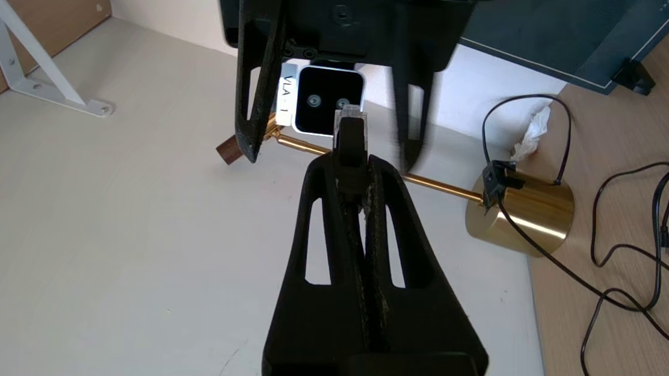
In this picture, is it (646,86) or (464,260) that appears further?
(464,260)

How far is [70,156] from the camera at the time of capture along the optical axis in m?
0.567

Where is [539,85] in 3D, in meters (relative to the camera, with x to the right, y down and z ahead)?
(0.337, -0.168, 0.657)

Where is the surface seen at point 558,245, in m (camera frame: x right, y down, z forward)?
(0.299, 0.077, 0.538)

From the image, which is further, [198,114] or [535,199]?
[198,114]

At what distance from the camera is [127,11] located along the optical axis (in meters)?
0.770

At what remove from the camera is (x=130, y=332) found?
430 mm

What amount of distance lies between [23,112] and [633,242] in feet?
2.780

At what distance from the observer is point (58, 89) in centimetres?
60.7

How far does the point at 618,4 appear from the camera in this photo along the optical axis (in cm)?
46.7

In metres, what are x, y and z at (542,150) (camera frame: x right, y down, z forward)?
(0.339, -0.062, 0.654)

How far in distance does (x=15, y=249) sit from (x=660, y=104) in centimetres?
77.7

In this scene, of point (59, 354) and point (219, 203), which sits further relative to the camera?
point (219, 203)

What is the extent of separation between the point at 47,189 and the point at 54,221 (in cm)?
5.7

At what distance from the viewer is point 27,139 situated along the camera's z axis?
0.567 metres

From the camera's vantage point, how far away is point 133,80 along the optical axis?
70.2 cm

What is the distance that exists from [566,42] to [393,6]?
443 millimetres

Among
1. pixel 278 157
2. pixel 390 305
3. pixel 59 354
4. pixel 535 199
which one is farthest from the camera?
pixel 278 157

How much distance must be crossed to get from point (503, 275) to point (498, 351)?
118 mm

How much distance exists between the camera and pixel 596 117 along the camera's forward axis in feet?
1.818

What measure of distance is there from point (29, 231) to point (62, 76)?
26.2cm

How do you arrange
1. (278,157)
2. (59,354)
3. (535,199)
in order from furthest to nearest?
(278,157) → (535,199) → (59,354)

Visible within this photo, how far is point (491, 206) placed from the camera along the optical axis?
0.558 meters
